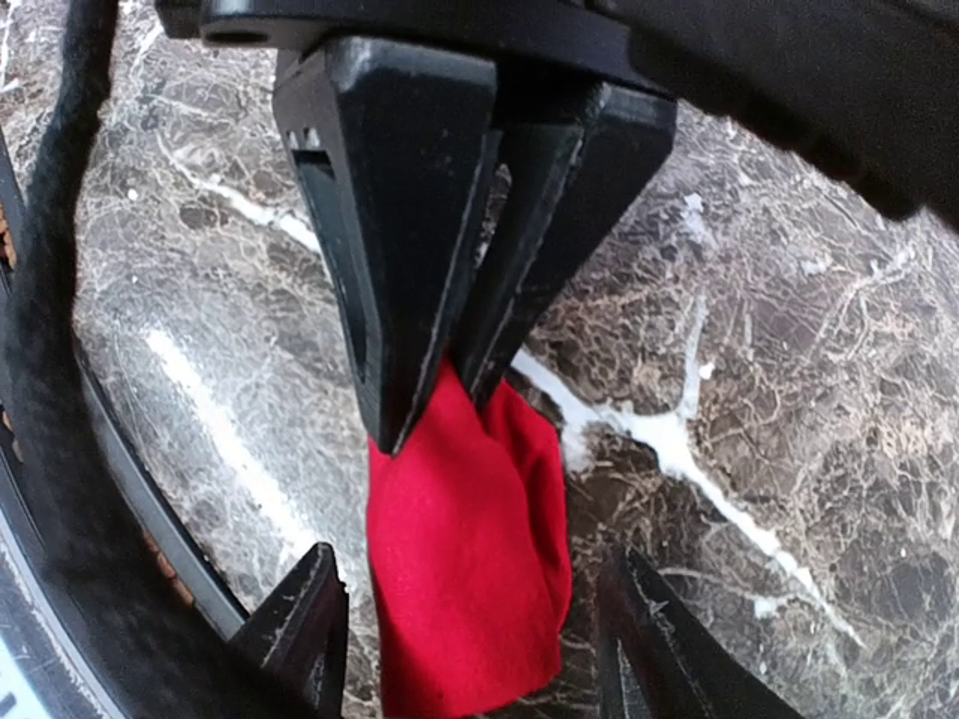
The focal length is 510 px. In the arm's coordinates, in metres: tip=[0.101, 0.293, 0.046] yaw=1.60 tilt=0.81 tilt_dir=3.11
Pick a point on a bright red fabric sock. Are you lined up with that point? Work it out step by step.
Bright red fabric sock: pixel (468, 508)
Where the gripper would land if lowered straight down: (469, 538)
Error right in the picture ≈ 0.000 m
Error up in the picture ≈ 0.006 m
Picture right, in the arm's axes = (cos(yaw), sin(yaw)) = (cos(1.60), sin(1.60)) = (-0.029, 1.000)
Picture up, in the arm's axes = (-sin(yaw), cos(yaw)) = (-1.000, -0.029)
Move = error right × picture right + error up × picture up = 0.000 × (-0.029, 1.000) + 0.006 × (-1.000, -0.029) = (-0.006, 0.000) m
Goal = tip + move = (0.101, 0.293) + (-0.006, 0.000) = (0.095, 0.293) m
Distance to move = √((-0.006)² + 0.000²) = 0.006 m
Lined up (within 0.02 m)? 0.006 < 0.02, so yes
